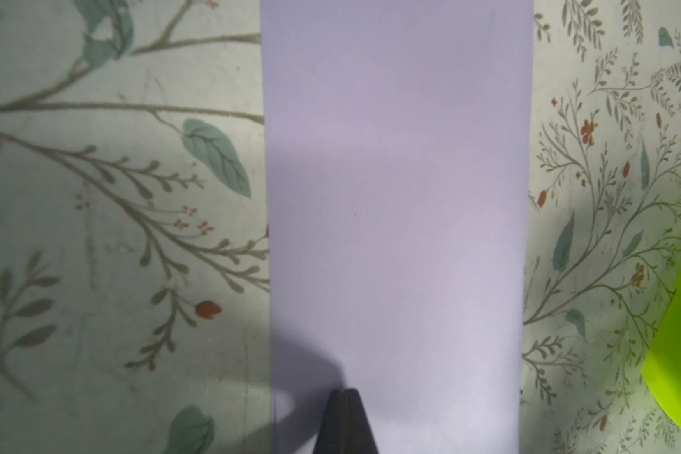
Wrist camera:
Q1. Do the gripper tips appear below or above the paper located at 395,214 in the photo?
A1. Below.

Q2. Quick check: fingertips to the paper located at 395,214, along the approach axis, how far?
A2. 3.3 cm.

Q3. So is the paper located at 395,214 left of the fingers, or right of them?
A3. Right.

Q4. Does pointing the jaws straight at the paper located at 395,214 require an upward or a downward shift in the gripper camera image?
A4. Up.

